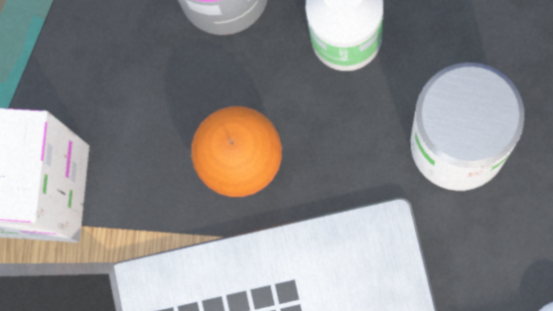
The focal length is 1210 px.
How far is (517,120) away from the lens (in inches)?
32.47

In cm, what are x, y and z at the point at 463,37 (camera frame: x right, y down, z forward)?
(14.7, -9.3, 95.1)

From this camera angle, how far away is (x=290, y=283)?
913 millimetres

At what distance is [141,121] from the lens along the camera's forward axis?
37.73 inches

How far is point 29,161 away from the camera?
2.707 ft

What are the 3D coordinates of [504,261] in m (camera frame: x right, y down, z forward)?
(0.174, 0.081, 0.917)

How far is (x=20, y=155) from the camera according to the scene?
2.711 ft

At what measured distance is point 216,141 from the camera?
0.887 meters

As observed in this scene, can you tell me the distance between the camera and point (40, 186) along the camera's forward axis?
825 mm

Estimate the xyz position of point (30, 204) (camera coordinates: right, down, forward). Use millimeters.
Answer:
(-167, 33, 820)

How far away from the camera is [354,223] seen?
918mm

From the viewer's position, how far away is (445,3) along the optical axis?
3.140 ft
